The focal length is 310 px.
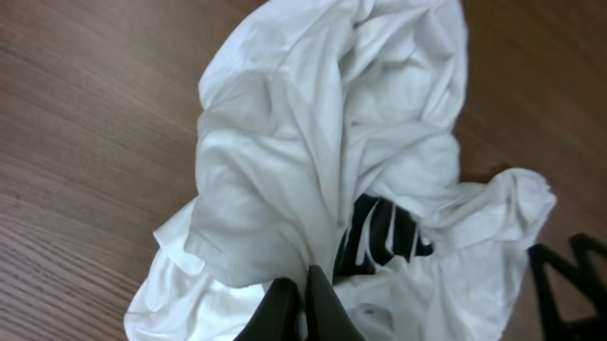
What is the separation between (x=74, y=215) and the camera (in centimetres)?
24.0

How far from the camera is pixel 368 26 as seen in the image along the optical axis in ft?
0.83

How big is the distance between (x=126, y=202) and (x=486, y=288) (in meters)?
0.35

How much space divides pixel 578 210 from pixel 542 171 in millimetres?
71

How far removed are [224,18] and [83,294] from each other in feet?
0.82

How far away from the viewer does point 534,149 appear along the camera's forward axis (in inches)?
12.96

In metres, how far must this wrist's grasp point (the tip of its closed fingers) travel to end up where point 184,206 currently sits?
0.18

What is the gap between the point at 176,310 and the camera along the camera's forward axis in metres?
0.24

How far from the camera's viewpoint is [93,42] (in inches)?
9.22

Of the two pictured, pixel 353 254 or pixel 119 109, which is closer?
pixel 119 109

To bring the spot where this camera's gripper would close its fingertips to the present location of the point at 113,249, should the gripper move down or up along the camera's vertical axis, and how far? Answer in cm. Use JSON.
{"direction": "down", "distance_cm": 3.0}

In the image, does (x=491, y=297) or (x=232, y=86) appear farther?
(x=491, y=297)

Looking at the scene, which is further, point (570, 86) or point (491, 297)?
point (570, 86)

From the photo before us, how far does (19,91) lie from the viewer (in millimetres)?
226

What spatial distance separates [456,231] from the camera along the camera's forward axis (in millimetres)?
299

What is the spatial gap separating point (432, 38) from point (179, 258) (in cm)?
27.5

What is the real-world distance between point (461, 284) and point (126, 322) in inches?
11.97

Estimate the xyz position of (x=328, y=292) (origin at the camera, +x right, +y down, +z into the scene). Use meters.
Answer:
(0.006, 0.029, 0.074)

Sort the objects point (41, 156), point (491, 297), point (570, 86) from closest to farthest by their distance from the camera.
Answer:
point (41, 156)
point (491, 297)
point (570, 86)

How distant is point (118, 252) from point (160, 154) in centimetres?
8.7

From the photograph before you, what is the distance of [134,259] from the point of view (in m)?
0.25

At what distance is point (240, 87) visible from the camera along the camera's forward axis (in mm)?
249

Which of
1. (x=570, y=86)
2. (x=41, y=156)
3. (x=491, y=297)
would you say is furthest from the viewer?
(x=570, y=86)

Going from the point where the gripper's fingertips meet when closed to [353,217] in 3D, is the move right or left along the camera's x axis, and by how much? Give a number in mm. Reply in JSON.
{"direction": "right", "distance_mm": 45}

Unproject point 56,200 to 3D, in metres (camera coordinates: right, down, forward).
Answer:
(-0.192, 0.022, 0.236)

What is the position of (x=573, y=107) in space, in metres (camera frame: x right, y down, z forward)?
(0.297, -0.071, 0.336)

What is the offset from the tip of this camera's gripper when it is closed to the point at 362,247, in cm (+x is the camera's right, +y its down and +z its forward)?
(5.3, 3.5, 18.0)
